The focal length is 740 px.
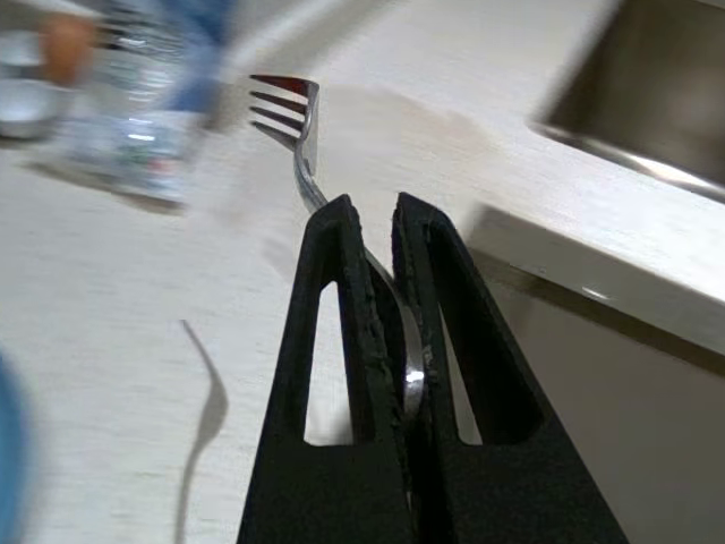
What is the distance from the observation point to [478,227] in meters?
0.454

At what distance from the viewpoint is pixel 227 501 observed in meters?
0.294

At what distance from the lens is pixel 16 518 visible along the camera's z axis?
277 millimetres

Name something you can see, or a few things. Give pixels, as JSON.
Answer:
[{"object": "fork", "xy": [296, 127]}]

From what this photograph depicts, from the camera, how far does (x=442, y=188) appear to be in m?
0.454
